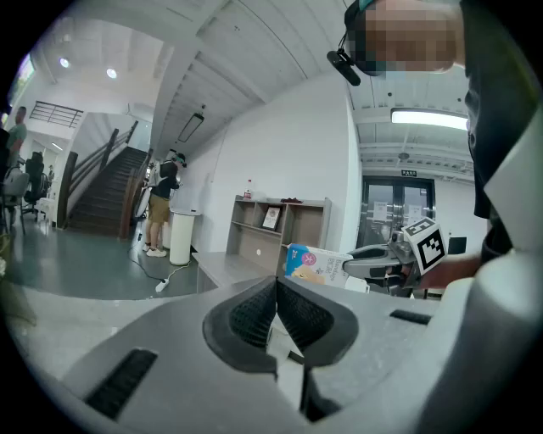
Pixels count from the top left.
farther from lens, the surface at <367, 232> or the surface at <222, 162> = surface at <367, 232>
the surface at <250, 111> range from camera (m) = 1.64
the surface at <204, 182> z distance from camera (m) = 2.14
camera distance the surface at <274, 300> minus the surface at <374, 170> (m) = -2.52
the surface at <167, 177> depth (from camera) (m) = 1.42
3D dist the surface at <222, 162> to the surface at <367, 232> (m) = 3.52
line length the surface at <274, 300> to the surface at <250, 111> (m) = 2.31
